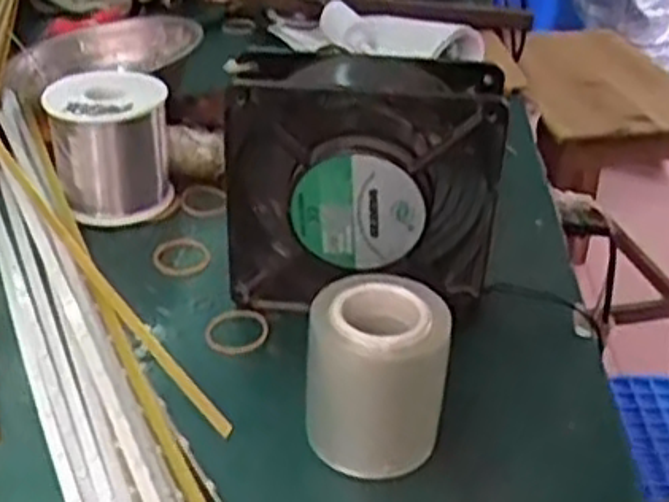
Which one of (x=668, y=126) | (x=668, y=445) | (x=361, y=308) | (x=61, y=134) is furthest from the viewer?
(x=668, y=126)

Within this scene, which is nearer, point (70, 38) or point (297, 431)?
point (297, 431)

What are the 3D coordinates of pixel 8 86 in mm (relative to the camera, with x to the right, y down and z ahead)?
(-215, -109, 609)

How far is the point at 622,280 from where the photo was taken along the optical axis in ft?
4.959

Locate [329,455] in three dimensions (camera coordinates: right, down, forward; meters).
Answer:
(-0.002, 0.081, 0.372)

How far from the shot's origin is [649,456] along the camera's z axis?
3.470 ft

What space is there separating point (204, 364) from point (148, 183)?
6.12 inches

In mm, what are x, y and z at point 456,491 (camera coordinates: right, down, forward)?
(50, 98, 383)

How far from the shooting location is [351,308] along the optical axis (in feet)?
1.196

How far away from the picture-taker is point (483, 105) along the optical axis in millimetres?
388

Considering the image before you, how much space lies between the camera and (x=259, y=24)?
0.803 metres

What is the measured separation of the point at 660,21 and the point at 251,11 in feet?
5.320

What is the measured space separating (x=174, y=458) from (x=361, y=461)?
74 mm

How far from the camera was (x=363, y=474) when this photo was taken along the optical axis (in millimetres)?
370

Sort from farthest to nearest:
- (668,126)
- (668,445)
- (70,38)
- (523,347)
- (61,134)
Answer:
1. (668,126)
2. (668,445)
3. (70,38)
4. (61,134)
5. (523,347)

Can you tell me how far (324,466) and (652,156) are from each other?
3.570 ft

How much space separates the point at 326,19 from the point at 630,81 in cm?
72.6

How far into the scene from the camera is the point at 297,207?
425mm

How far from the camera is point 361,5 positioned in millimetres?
778

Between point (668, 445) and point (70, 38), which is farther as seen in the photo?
point (668, 445)

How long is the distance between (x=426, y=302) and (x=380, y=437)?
0.055m

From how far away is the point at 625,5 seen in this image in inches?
84.07

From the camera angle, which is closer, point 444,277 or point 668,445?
point 444,277
